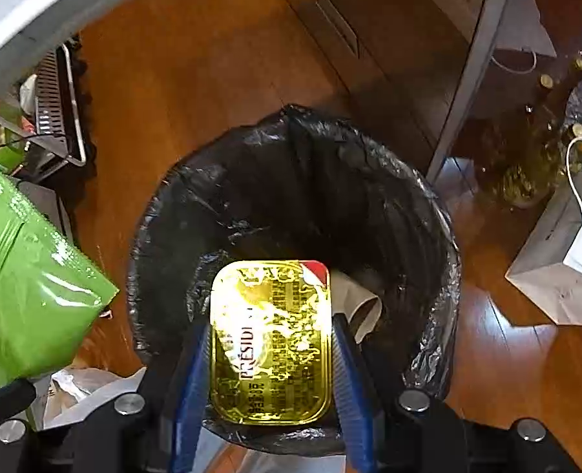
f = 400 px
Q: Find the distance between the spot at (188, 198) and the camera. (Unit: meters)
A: That's 0.36 meters.
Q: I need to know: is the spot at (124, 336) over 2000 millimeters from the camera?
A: Nope.
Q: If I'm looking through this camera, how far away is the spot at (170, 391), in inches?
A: It's about 3 inches away.
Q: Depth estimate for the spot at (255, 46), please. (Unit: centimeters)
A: 94 centimeters or so.
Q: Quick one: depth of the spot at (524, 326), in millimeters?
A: About 713 millimeters from the camera.
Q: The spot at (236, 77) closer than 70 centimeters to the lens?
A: Nope.
